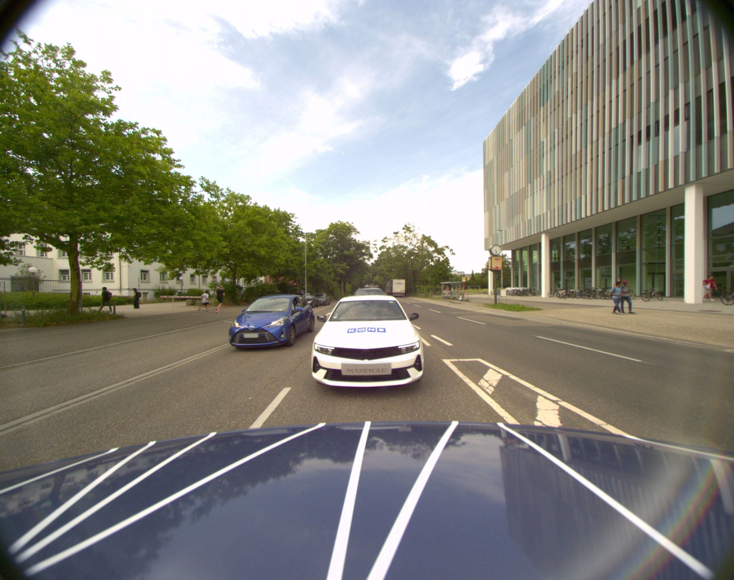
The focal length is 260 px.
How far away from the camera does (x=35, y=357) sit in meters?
6.72

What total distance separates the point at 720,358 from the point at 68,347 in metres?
17.8

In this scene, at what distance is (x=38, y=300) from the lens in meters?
20.4

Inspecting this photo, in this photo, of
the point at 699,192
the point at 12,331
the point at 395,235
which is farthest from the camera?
the point at 395,235

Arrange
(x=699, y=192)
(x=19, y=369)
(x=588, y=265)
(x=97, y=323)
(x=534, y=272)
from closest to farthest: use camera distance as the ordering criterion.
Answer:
1. (x=19, y=369)
2. (x=97, y=323)
3. (x=699, y=192)
4. (x=588, y=265)
5. (x=534, y=272)

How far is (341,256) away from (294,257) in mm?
14768

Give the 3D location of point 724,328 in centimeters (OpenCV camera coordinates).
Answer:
(1331, 131, 963)

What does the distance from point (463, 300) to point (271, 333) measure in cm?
3006

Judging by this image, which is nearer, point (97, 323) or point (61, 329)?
point (61, 329)

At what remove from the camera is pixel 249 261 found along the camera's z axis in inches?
916

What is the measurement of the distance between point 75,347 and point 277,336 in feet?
21.7

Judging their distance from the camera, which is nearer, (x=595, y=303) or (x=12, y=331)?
(x=12, y=331)

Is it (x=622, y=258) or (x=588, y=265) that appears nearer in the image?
(x=622, y=258)

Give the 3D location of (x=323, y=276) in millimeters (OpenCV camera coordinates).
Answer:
(-5651, -2055, 32159)

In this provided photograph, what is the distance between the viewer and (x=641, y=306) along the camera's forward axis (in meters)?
17.6

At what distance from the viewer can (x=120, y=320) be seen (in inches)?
541

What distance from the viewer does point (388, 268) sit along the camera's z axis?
242ft

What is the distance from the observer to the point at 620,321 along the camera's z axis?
12.3 m

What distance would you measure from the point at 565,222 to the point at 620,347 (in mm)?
26002

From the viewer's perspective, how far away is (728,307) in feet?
49.0

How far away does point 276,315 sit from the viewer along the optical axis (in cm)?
776

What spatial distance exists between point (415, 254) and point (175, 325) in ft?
161

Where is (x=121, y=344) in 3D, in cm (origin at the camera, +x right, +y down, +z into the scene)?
(-795, 167, 831)
